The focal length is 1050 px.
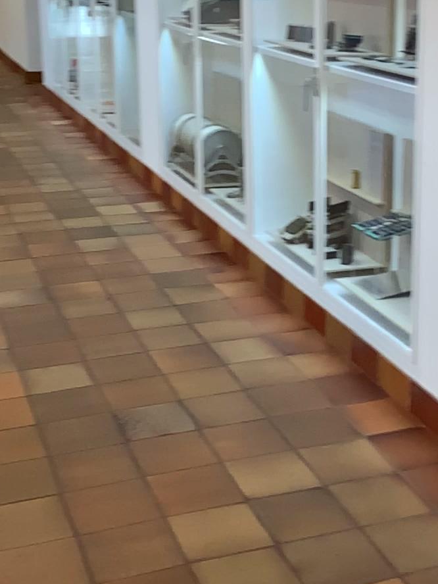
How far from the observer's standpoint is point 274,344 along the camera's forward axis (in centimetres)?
436

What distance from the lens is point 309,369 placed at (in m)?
4.12

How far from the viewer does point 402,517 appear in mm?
3093

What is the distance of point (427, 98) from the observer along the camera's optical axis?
129 inches

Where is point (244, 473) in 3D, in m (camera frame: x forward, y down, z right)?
(3.38, 0.56, 0.08)

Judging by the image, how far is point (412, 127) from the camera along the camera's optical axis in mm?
3393

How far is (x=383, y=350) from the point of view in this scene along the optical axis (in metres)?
3.97

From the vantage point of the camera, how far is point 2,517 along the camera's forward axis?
3160 mm

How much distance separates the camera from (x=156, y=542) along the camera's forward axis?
3.02 metres

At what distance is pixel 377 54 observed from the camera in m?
4.35
